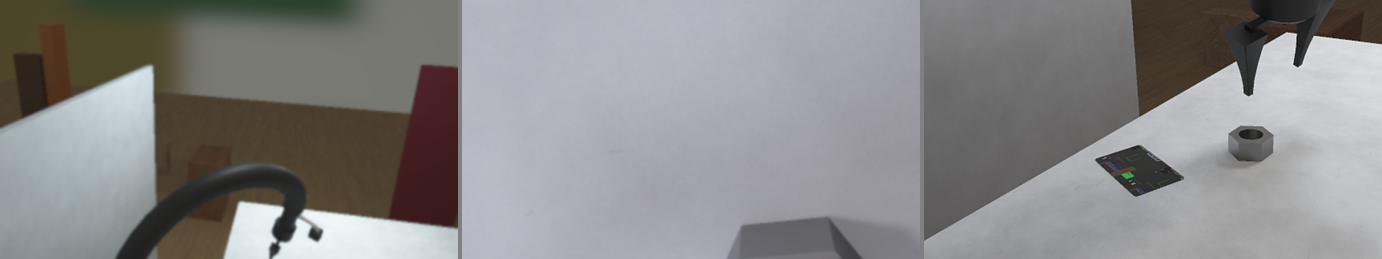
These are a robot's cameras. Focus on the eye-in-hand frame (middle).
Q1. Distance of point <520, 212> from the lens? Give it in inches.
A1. Somewhere near 7.8 in.

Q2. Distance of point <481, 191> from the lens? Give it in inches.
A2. Somewhere near 7.7 in.

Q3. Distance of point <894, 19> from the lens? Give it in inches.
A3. Somewhere near 6.8 in.

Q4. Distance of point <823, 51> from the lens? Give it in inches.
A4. Somewhere near 7.0 in.

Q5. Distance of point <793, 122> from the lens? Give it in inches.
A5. Somewhere near 7.2 in.

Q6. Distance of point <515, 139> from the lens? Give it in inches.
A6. Somewhere near 7.5 in.

